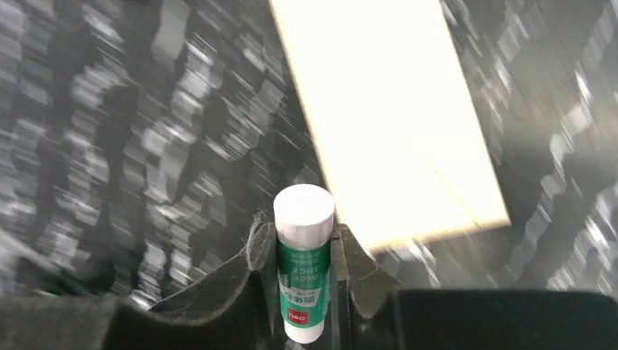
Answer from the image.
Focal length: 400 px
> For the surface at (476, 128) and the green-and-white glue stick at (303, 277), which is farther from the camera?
the surface at (476, 128)
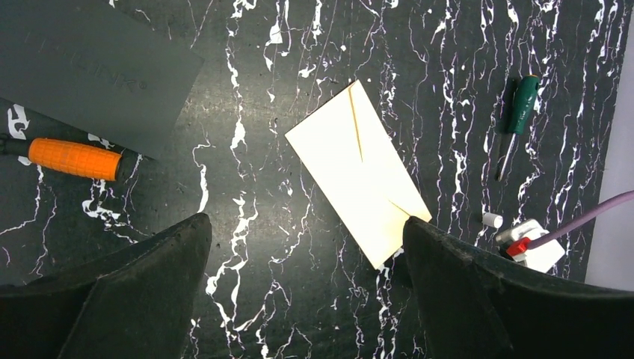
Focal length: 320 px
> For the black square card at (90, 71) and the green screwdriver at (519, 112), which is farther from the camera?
the green screwdriver
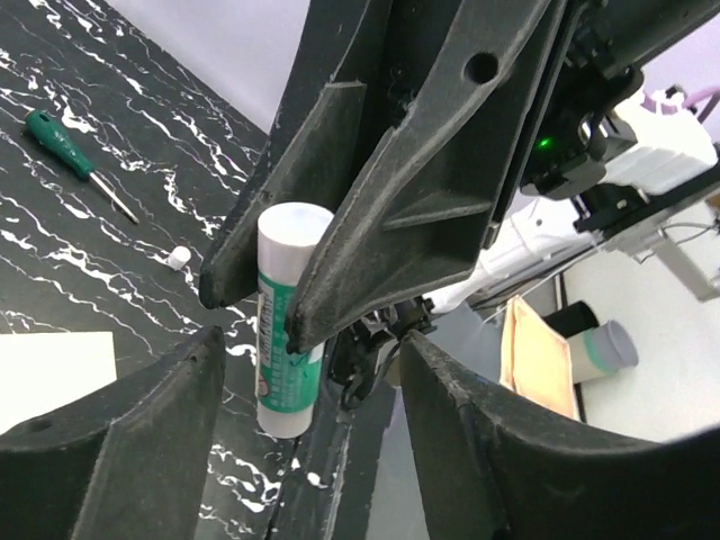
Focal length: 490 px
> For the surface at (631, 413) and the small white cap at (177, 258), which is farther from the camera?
the surface at (631, 413)
